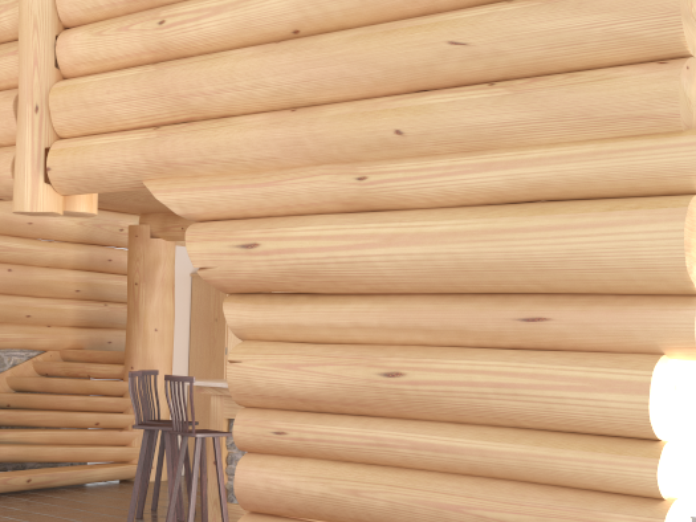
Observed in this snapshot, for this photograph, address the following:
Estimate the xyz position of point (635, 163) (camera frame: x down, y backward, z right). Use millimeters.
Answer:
(-504, -6413, 1500)

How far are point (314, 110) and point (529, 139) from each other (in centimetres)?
157

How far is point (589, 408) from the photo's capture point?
6.38m

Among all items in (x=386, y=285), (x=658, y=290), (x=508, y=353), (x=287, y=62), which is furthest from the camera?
(x=287, y=62)

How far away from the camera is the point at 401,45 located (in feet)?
24.0

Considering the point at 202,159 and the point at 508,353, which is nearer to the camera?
the point at 508,353

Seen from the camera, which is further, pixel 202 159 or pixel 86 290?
pixel 86 290

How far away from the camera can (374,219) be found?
24.1 ft

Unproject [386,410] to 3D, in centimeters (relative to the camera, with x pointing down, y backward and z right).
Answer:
(91, -721, 24)

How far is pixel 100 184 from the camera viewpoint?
29.4 feet

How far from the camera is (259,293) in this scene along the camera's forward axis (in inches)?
319

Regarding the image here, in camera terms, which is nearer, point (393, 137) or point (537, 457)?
point (537, 457)

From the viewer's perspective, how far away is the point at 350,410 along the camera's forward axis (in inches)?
291

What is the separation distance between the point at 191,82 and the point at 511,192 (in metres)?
2.65

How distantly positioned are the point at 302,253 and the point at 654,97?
7.70 ft

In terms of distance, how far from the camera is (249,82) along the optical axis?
8.03 metres

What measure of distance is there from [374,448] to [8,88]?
4.83 meters

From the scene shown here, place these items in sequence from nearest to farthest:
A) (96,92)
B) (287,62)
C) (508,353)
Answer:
(508,353) → (287,62) → (96,92)

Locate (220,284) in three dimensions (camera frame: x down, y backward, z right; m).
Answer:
(0.16, -8.06, -0.87)

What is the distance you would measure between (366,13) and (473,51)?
948mm

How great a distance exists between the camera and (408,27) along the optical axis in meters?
7.33

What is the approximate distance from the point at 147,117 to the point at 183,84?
1.58ft

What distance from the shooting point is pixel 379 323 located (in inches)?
289
